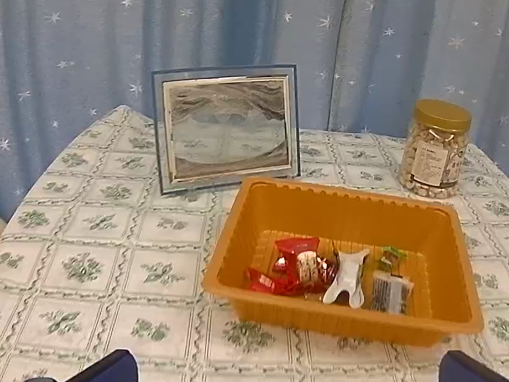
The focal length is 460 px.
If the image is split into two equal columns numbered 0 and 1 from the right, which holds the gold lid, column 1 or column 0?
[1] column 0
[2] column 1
[1] column 0
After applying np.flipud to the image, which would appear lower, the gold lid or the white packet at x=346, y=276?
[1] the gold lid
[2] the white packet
[1] the gold lid
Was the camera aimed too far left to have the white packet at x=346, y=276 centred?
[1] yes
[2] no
[1] yes
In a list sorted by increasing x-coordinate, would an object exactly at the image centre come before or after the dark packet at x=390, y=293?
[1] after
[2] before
[2] before
